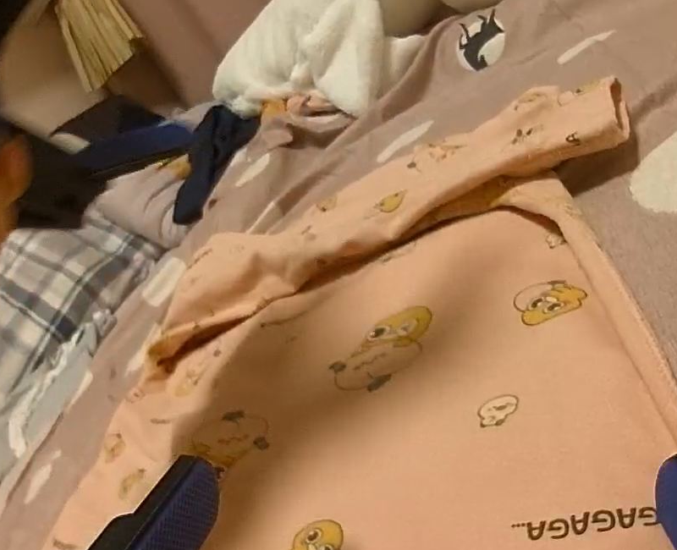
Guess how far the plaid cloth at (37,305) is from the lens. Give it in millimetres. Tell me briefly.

The plaid cloth at (37,305) sits 807 millimetres from the camera.

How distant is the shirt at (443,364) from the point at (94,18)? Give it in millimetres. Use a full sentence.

Taking depth into account, the point at (94,18) and the shirt at (443,364) are 1778 millimetres apart.

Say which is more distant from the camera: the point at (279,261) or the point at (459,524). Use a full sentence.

Depth comparison of the point at (279,261) and the point at (459,524): the farther is the point at (279,261).

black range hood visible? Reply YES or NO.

NO

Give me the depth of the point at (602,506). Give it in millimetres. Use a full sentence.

Judging by eye, the point at (602,506) is 91 millimetres from the camera.

